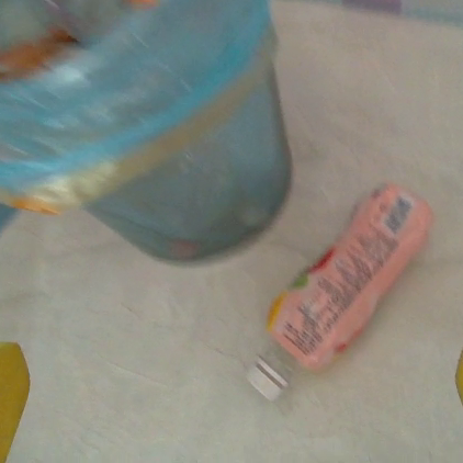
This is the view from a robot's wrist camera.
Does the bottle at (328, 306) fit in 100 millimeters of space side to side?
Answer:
yes
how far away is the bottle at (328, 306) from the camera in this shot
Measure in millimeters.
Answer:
about 339 millimeters
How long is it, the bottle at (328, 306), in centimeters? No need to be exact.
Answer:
about 21 centimeters
